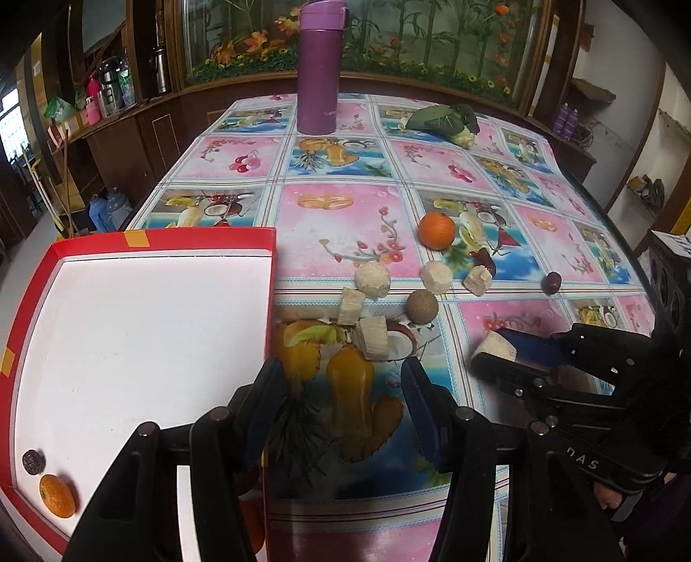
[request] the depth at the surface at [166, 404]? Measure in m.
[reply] 0.124 m
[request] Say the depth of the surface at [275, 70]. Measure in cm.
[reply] 87.6 cm
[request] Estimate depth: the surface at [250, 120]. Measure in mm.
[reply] 386 mm
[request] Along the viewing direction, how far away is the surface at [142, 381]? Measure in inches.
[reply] 5.0 in
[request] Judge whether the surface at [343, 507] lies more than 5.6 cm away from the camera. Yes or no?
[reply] yes
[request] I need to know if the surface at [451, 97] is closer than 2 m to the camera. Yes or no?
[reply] yes
